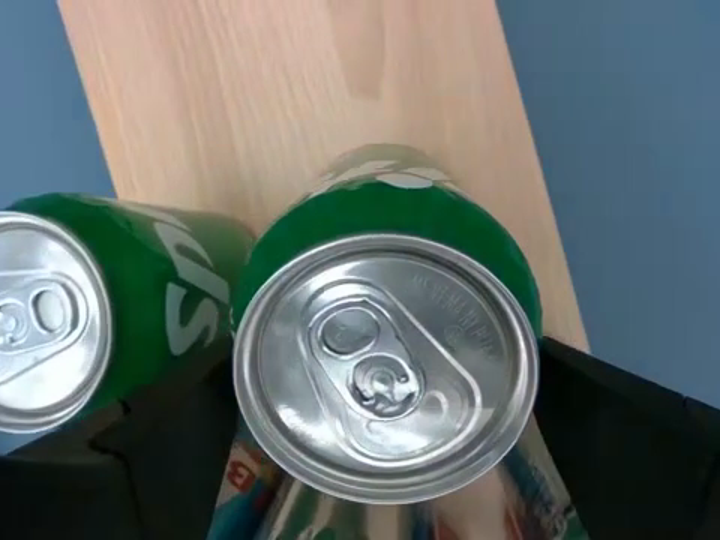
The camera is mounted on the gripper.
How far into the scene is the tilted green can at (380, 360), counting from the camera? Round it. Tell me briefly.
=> Depth: 9 centimetres.
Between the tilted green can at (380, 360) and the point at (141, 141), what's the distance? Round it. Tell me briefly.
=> About 20 centimetres apart.
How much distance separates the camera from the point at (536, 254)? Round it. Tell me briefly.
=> Maybe 22 centimetres.
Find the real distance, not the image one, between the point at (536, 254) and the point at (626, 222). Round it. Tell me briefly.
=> Best guess: 7 centimetres.
